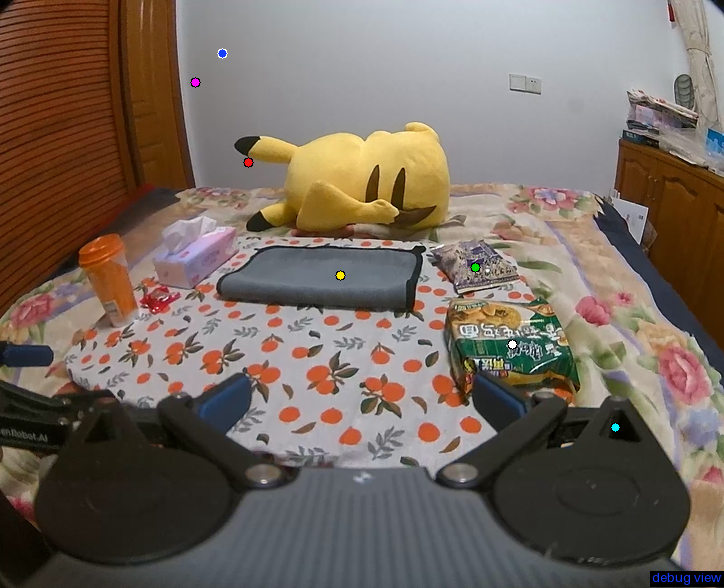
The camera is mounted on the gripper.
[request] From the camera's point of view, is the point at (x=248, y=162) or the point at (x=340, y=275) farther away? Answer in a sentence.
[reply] Checking the point at (x=340, y=275) against the point at (x=248, y=162), the farther from the camera turns out to be the point at (x=248, y=162).
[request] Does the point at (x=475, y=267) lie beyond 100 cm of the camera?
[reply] No.
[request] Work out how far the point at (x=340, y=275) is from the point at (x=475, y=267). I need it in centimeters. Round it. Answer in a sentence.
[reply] The estimated distance from the point at (x=475, y=267) to the point at (x=340, y=275) is 21 cm.
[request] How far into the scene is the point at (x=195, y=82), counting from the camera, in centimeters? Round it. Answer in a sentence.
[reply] The point at (x=195, y=82) sits 157 cm from the camera.
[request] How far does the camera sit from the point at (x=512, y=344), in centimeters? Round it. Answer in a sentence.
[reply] From where the picture was taken, the point at (x=512, y=344) is about 33 cm away.
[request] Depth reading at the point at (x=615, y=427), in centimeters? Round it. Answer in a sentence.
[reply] Looking through the camera, the point at (x=615, y=427) is about 7 cm away.
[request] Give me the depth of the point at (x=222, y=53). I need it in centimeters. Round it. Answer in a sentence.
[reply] Along the camera's viewing axis, the point at (x=222, y=53) is 145 cm out.
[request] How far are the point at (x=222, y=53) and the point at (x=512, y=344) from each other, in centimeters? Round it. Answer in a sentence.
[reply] The point at (x=512, y=344) lies at a distance from the point at (x=222, y=53) of about 209 cm.
